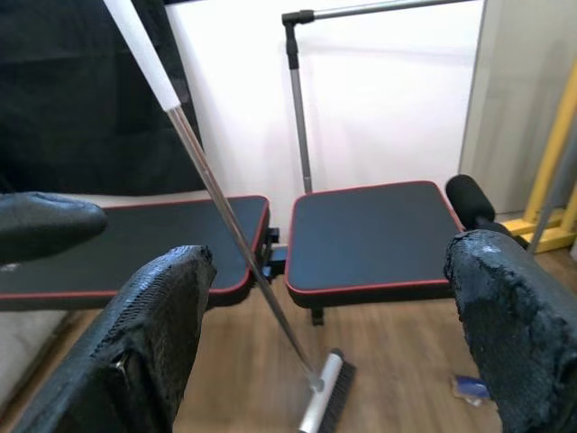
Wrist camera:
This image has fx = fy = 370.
Operator: From where this photo was taken, how far away is the point at (535, 134)?
(a) 106 centimetres (b) 61 centimetres
Robot: (a) 106 centimetres
Operator: Give the depth of the point at (160, 371) relative to the camera.
(a) 7 centimetres (b) 4 centimetres
Robot: (a) 7 centimetres
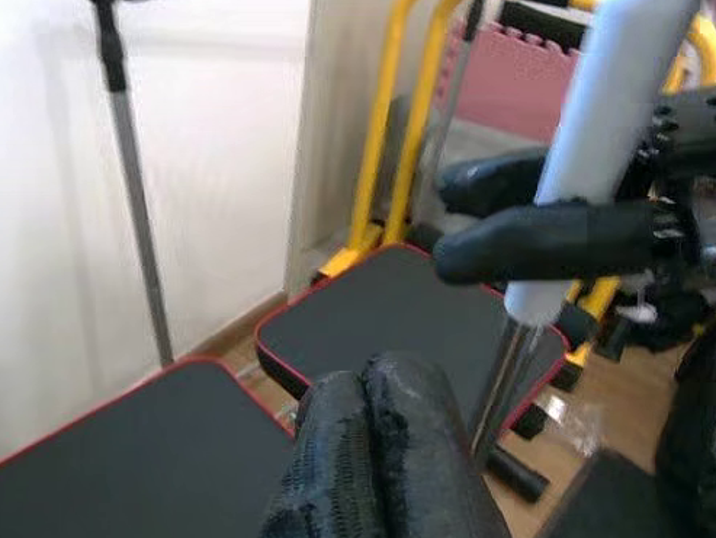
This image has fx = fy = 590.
Operator: From where this photo was taken, how far away is the point at (13, 23)?
(a) 57 centimetres (b) 125 centimetres
Robot: (a) 57 centimetres
Operator: Give the depth of the point at (379, 463) relative to the camera.
(a) 11 centimetres (b) 16 centimetres (c) 7 centimetres
Robot: (c) 7 centimetres
